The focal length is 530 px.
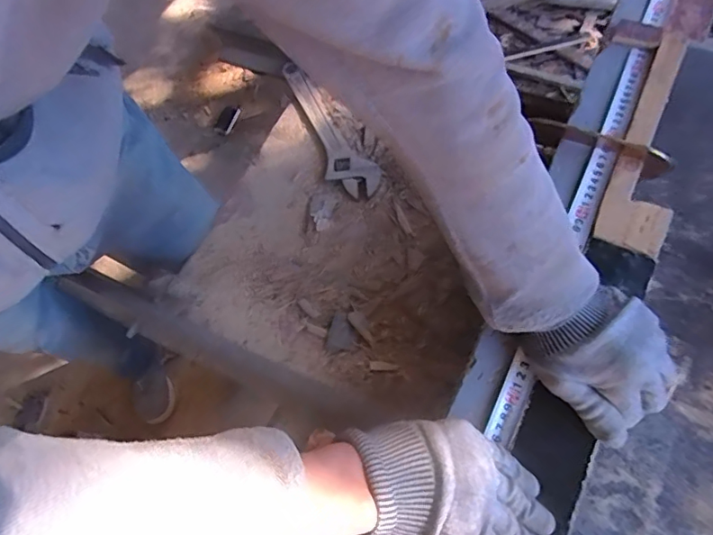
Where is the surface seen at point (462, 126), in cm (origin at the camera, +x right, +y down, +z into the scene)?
(6.8, -9.1, 34.9)

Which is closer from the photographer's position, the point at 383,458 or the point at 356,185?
the point at 383,458

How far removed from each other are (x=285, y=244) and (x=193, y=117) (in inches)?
46.49

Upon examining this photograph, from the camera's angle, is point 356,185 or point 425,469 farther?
point 356,185

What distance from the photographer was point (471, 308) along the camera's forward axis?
609 mm

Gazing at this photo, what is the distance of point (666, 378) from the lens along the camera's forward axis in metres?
0.457

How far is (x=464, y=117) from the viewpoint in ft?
1.112

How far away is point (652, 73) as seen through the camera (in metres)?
0.599

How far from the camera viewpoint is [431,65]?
30.8 centimetres

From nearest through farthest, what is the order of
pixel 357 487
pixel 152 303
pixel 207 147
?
pixel 357 487
pixel 152 303
pixel 207 147

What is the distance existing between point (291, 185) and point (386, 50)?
47.8 centimetres

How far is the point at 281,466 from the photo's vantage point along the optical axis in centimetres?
31.0

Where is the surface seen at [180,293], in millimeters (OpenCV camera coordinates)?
(-231, 34, 680)

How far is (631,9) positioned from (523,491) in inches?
21.80

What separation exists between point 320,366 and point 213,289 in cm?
18.3

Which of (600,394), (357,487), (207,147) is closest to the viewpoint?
(357,487)

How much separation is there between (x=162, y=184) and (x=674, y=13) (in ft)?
2.229

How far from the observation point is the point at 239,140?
1694mm

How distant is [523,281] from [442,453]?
0.151 meters

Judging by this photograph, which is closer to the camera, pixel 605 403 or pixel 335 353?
pixel 605 403

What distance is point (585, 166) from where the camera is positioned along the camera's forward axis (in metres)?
0.564

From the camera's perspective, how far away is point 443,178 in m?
0.389

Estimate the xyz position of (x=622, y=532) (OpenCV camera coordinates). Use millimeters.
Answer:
(227, 228, 472)
